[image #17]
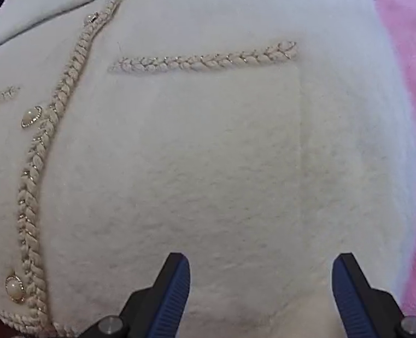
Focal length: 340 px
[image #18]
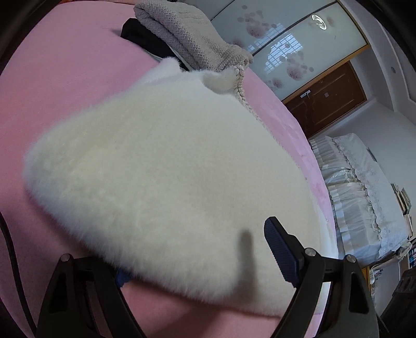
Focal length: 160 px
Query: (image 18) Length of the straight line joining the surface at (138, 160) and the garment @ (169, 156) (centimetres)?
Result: roughly 2.3cm
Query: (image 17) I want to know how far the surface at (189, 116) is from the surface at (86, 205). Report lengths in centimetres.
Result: roughly 8.5cm
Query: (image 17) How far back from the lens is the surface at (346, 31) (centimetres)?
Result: roughly 20.6cm
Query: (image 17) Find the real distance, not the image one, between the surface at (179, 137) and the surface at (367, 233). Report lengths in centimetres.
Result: roughly 11.8cm
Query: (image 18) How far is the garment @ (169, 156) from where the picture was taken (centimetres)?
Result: roughly 10.4cm
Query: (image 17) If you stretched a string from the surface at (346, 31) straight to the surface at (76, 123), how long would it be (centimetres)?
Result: roughly 20.4cm
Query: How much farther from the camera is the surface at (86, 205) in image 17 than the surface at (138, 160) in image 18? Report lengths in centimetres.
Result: 11.4cm
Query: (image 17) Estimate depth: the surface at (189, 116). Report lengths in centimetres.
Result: roughly 20.4cm
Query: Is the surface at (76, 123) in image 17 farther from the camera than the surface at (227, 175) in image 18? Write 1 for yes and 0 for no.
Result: 1
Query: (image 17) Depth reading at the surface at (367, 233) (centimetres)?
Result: roughly 14.8cm
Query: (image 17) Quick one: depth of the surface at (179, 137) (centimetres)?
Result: roughly 19.8cm
